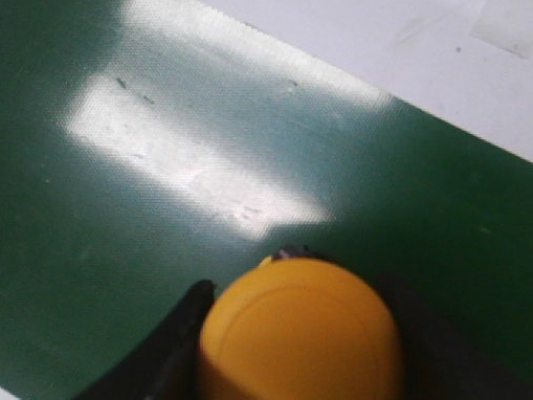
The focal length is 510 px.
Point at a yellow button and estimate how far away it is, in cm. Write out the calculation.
Position in the image: (300, 354)
Opposite edges: (200, 349), (400, 349)
Apparent size = 400 - 200 = 200 px
Actual size ≈ 3.5 cm
Distance from the camera = focal length × actual size / apparent size = 510 × 3.5 / 200 = 8.9 cm
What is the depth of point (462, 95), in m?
0.25
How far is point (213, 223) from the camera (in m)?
0.17
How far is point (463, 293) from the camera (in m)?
0.17
